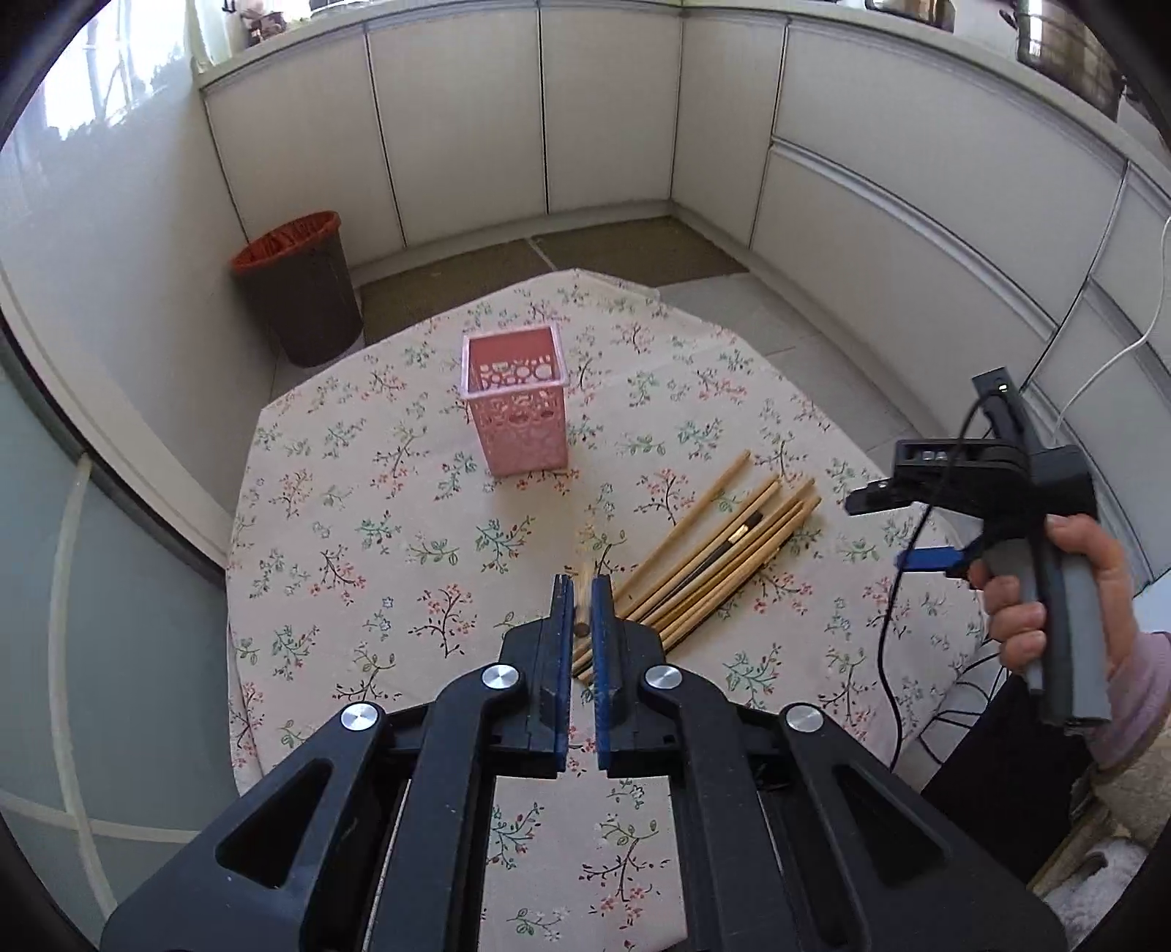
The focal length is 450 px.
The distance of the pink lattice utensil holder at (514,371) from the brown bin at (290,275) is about 0.687 m.
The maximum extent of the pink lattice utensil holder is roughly 0.118 m.
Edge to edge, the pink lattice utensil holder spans 0.068 m.
